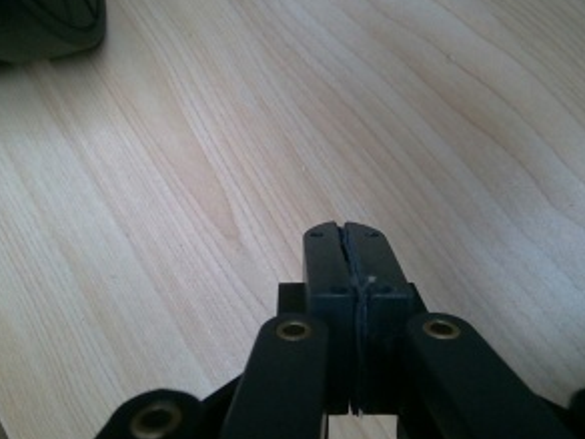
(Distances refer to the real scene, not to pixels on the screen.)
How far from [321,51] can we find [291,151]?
4.6 centimetres

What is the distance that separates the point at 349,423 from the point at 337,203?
8.3 centimetres

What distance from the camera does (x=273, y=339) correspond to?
6.8 cm

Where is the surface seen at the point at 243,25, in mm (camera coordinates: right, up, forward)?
(-22, 86, 194)

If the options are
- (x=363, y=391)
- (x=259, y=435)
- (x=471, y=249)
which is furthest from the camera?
(x=471, y=249)

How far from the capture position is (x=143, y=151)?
191 millimetres

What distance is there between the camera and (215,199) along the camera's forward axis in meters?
0.182

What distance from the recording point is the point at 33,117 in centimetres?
20.2

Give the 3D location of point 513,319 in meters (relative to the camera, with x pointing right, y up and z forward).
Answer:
(0.081, -0.037, 0.156)

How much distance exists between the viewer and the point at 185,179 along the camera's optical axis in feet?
0.609

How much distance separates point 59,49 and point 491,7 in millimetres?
181

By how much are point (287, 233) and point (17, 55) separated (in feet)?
0.437

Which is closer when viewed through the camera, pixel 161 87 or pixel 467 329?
pixel 467 329

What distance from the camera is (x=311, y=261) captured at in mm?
89

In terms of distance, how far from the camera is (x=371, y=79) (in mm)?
180

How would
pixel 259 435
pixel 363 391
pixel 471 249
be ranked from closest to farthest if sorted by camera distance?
pixel 259 435 → pixel 363 391 → pixel 471 249

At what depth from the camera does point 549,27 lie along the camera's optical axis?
17.2 cm

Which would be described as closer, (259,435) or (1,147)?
(259,435)

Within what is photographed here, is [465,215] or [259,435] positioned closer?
[259,435]

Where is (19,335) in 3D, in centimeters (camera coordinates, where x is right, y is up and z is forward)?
(-11.5, -4.9, 18.5)

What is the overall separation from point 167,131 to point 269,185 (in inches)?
2.06

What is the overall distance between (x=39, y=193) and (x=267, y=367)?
0.175 metres

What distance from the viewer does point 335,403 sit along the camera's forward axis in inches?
3.02
